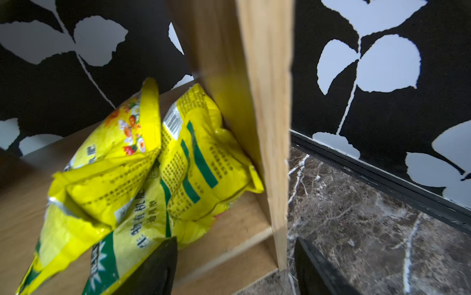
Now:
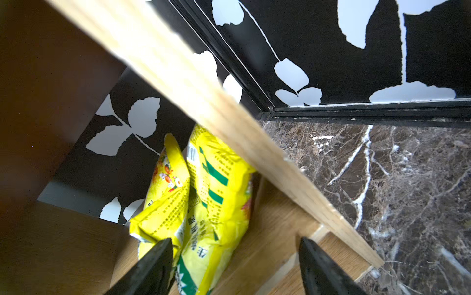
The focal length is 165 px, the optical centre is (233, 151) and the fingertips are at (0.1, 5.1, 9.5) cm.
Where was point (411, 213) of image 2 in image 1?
[312, 226]
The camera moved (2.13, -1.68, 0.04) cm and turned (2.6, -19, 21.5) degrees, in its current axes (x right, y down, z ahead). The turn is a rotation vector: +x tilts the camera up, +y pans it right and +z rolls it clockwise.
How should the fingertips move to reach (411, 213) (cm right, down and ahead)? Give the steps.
Same point in image 1: (312, 226)
Lens distortion: small, but non-square pixels can throw off triangulation
Depth by eye: about 19.6 cm
Right of the camera: about 21.3 cm
Down from the camera: about 6.8 cm
From the fingertips = (right, down, depth) - fingertips = (21.3, 6.8, 19.6) - (0.1, 5.1, 9.5) = (21.2, 1.7, 10.1) cm
Between the fingers? no
